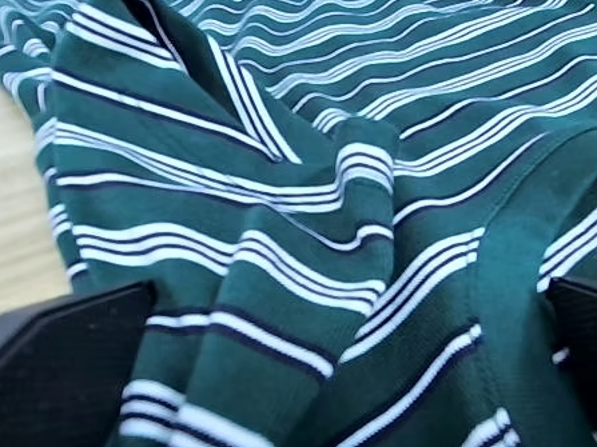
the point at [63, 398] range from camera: 0.062 metres
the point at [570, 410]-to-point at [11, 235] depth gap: 0.071 metres
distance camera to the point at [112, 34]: 0.131 metres
